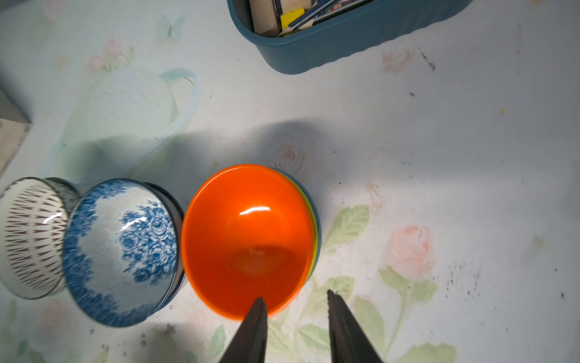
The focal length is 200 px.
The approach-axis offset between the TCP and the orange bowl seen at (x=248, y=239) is nine centimetres.
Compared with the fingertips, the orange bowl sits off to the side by four centimetres left.
